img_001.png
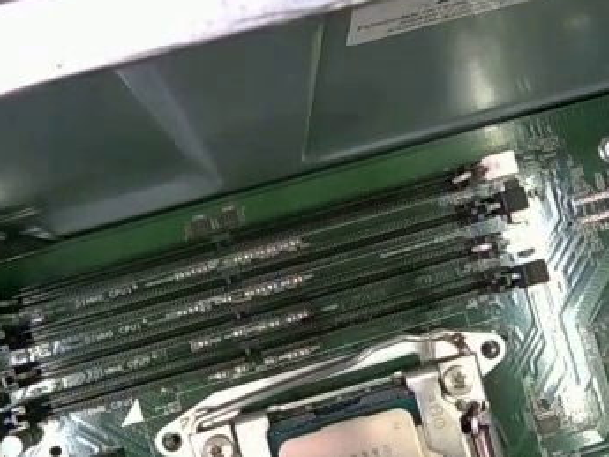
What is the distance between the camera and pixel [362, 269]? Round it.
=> 20 centimeters
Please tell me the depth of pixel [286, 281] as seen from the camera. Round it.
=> 20 centimeters
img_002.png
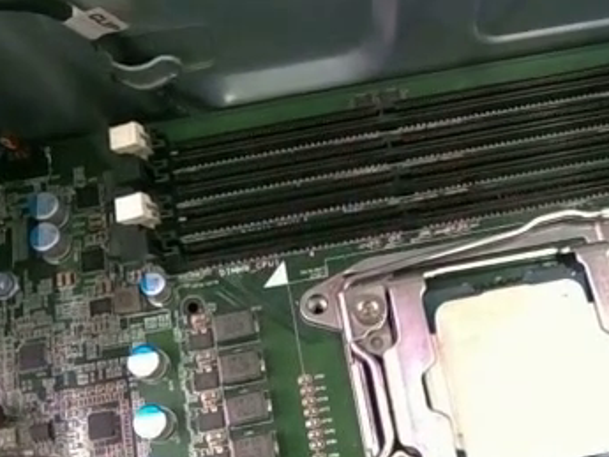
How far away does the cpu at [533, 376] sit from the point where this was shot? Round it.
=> 17 centimeters
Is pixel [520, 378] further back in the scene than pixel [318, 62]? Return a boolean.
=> false
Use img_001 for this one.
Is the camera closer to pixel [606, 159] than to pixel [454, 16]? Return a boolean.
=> false
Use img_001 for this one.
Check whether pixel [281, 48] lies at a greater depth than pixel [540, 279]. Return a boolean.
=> false
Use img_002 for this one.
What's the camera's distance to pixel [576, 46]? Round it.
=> 20 centimeters
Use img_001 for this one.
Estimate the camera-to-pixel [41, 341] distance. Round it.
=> 19 centimeters
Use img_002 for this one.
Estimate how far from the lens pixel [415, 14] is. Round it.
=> 18 centimeters
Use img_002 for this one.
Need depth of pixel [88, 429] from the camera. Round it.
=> 17 centimeters
